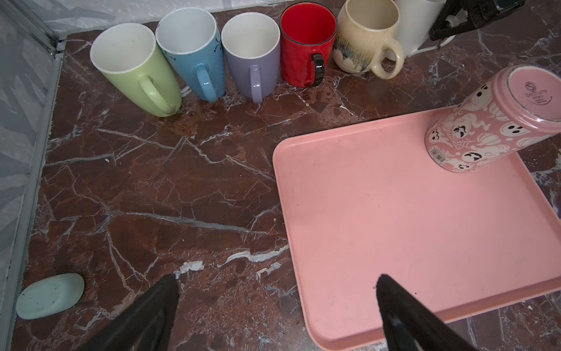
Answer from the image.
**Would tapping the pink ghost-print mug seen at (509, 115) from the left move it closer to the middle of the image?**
No

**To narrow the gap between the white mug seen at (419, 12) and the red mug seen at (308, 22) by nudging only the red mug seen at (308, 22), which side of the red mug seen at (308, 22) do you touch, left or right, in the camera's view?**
Left

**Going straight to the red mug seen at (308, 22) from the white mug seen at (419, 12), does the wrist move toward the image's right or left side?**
Left

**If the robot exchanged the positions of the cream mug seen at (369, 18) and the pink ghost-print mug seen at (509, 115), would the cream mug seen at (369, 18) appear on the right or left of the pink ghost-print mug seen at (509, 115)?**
Right

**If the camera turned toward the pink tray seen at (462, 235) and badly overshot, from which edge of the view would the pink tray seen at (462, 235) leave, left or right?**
Left

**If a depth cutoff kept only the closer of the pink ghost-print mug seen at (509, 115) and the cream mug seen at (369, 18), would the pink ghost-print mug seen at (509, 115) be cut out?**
No

